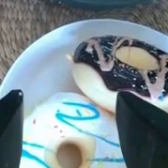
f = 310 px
Find the distance between the white plate at (27,73) and the point at (80,98). In cm, please.
Answer:
4.5
Find the distance between the point at (122,70) and the point at (155,54). In cm, please.
Answer:
4.9
Find the distance between the point at (161,88) and the point at (84,145). In cm, please.
Answer:
5.9
Find the distance between the point at (77,1) and the point at (109,21). In cm, please.
Answer:
3.1
Depth-wise, the point at (109,21) or the point at (122,70): which comes first?
Answer:
point at (122,70)
